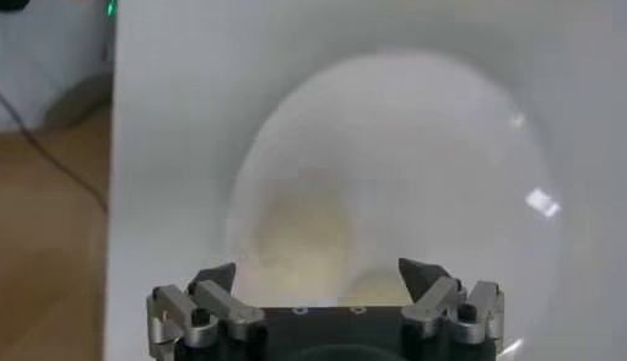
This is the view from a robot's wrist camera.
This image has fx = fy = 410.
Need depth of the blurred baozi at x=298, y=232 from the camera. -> Approx. 34.4 centimeters
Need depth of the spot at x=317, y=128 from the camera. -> Approx. 33.5 centimeters
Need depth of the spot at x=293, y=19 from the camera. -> Approx. 34.5 centimeters
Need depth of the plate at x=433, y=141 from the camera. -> Approx. 37.0 centimeters
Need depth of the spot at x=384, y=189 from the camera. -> Approx. 36.3 centimeters
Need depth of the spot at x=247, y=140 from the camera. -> Approx. 33.7 centimeters
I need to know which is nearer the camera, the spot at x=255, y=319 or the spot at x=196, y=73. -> The spot at x=255, y=319
